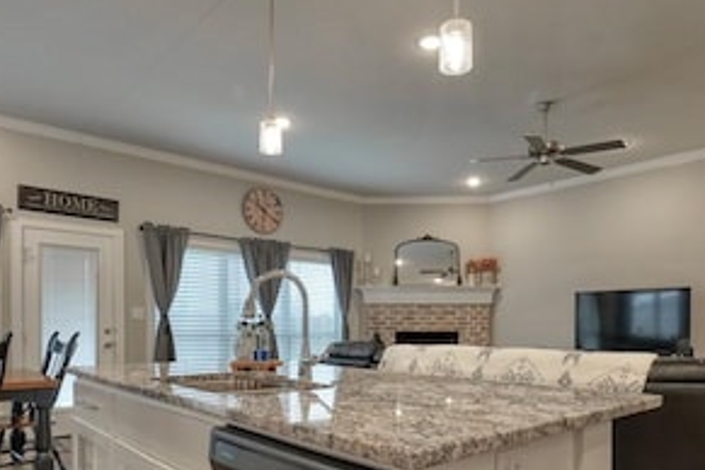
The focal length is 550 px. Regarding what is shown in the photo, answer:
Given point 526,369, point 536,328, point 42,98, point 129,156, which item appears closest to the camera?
point 526,369

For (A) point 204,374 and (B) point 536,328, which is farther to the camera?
(B) point 536,328

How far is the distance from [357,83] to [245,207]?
260 centimetres

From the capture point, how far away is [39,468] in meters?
3.24

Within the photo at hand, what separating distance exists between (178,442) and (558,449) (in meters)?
1.06

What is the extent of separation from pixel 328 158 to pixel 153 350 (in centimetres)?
264

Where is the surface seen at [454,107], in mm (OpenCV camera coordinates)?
(820, -951, 4711)

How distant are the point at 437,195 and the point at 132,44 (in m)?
4.57

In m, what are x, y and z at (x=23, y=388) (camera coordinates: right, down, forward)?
(-1.92, 0.92, 3.12)

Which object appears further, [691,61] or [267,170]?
[267,170]

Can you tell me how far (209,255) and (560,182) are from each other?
419cm

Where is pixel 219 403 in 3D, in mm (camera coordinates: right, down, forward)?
(-352, 456, 1406)

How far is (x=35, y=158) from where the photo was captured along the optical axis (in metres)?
5.03

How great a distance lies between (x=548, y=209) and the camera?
6940 millimetres

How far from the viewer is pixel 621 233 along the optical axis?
6242mm

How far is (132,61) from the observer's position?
394 cm

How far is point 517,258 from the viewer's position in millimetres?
7124

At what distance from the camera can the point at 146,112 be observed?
481 cm

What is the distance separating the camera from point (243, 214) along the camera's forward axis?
637cm

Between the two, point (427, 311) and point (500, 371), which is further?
point (427, 311)

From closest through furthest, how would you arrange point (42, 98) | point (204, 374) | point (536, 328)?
point (204, 374) < point (42, 98) < point (536, 328)

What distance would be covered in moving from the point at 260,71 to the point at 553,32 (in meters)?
1.91

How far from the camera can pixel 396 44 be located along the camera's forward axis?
371cm
